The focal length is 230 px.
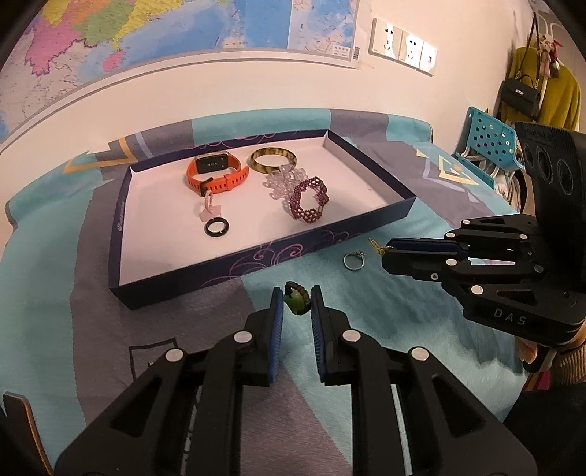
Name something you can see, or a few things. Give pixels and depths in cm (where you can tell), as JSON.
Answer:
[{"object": "blue perforated chair", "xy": [487, 139]}, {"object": "pink charm", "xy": [210, 209], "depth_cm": 19.9}, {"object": "dark blue tray", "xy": [256, 256], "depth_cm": 15.9}, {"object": "amber bangle", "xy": [273, 159]}, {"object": "silver ring", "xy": [353, 261]}, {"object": "clear bead bracelet", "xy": [282, 181]}]

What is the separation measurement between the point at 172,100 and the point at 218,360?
1.160 feet

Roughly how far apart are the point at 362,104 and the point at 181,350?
0.509 metres

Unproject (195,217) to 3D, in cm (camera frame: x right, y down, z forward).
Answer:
(-9.7, -1.8, 20.5)

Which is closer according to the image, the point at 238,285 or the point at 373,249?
the point at 238,285

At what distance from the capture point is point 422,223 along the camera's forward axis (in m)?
0.238

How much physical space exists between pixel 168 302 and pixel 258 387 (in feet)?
0.293

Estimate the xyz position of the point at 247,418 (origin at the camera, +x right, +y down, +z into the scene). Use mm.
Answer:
(-28, 108, 99)

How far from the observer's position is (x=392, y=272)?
14.5cm

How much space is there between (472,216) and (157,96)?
51.1cm

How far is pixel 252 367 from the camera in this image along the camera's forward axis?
0.216ft

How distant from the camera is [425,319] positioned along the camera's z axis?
0.511ft

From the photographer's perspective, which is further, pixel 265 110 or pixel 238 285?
pixel 265 110

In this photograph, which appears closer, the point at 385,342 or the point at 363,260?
the point at 385,342

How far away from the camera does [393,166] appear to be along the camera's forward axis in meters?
0.329

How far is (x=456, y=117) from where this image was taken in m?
0.568

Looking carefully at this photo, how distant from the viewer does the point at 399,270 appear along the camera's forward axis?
5.51 inches

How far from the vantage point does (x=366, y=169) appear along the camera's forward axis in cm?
27.9
